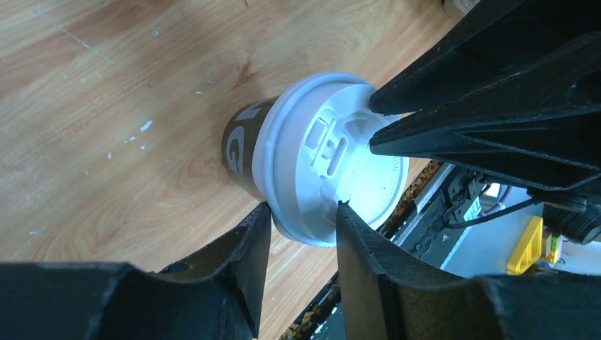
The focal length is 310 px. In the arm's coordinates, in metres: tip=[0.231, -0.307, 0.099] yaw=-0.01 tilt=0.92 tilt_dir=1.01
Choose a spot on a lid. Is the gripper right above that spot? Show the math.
Lid: at (328, 170)
Where the gripper would land: (303, 208)
Gap right in the picture ≈ 0.004 m
Gap up in the picture ≈ 0.020 m
Picture right, in the arm's axes = (cos(yaw), sin(yaw)) = (cos(-0.01), sin(-0.01)) = (1.000, -0.010)
Picture up, in the arm's axes = (-sin(yaw), cos(yaw)) = (0.010, 1.000)
Move = gap right × picture right + gap up × picture up = 0.004 × (1.000, -0.010) + 0.020 × (0.010, 1.000) = (0.004, 0.020) m
New position = tip + move = (0.231, -0.307) + (0.004, 0.020) = (0.235, -0.287) m
Length of the move = √(0.004² + 0.020²) = 0.02040 m
Lined up (within 0.02 m)? 0.02040 ≥ 0.02, so no
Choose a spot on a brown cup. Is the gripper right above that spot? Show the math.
Brown cup: at (243, 127)
Where the gripper would land: (303, 208)
Gap right in the picture ≈ -0.005 m
Gap up in the picture ≈ 0.038 m
Picture right, in the arm's axes = (cos(yaw), sin(yaw)) = (cos(-0.01), sin(-0.01)) = (1.000, -0.010)
Picture up, in the arm's axes = (-sin(yaw), cos(yaw)) = (0.010, 1.000)
Move = gap right × picture right + gap up × picture up = -0.005 × (1.000, -0.010) + 0.038 × (0.010, 1.000) = (-0.005, 0.038) m
New position = tip + move = (0.231, -0.307) + (-0.005, 0.038) = (0.226, -0.269) m
Length of the move = √((-0.005)² + 0.038²) = 0.038 m
Lined up (within 0.02 m)? 0.038 ≥ 0.02, so no
